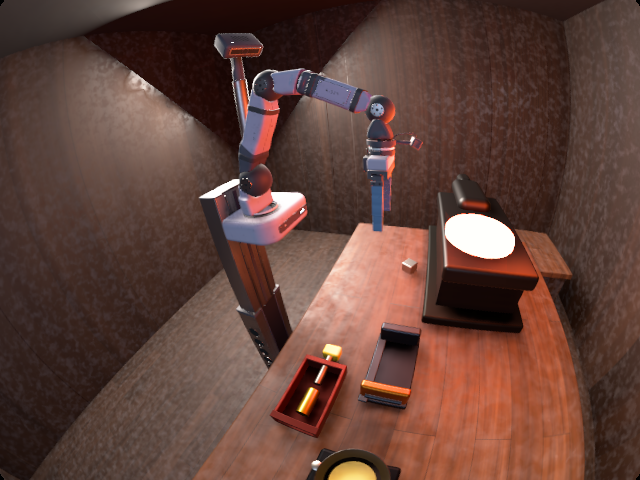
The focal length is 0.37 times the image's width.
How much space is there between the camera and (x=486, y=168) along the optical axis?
6.240 feet

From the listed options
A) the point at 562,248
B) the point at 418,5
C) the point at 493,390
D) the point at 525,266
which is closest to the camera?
the point at 493,390

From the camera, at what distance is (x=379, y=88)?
1956 millimetres

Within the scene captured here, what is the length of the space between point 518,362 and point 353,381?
1.735ft

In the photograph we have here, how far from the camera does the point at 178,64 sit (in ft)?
5.177

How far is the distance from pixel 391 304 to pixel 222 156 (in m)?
2.398

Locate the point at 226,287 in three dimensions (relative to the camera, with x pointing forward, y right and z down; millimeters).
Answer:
(2343, -981, 498)

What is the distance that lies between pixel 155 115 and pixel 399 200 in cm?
258.5

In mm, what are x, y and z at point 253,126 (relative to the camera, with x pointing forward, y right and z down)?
(590, -183, -312)

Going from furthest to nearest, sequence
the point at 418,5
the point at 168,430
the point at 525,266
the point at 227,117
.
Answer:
1. the point at 227,117
2. the point at 418,5
3. the point at 168,430
4. the point at 525,266

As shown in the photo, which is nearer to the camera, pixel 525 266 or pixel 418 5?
pixel 525 266

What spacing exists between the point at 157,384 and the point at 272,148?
2.779 meters

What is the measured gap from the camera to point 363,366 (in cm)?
61.9

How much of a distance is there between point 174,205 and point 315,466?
2.251 meters

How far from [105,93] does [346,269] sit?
2179 millimetres

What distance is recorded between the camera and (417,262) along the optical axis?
3.297ft

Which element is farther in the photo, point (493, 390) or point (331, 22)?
point (331, 22)

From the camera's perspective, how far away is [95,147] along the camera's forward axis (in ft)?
3.700

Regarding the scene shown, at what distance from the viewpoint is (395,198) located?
2496mm

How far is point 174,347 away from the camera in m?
1.662

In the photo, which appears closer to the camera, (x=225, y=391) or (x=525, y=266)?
(x=525, y=266)

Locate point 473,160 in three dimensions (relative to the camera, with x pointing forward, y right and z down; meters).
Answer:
(1.928, 1.512, -0.783)

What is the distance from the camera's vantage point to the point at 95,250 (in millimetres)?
1257
